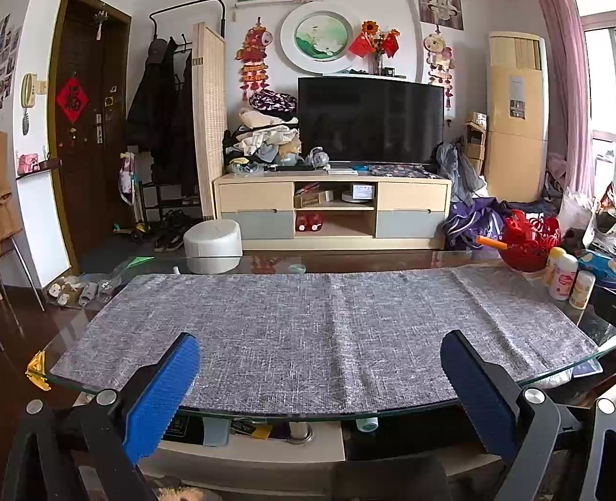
Which is nearer in depth, point (343, 186) or point (121, 228)? point (343, 186)
point (395, 478) further than 0.7 feet from cam Yes
Tell me how far into the scene point (283, 193) sits, measured from the camera. (in feet) A rough figure will do. Number only. 6
If you measured from the camera, would point (94, 165) or point (566, 262) be closer? point (566, 262)
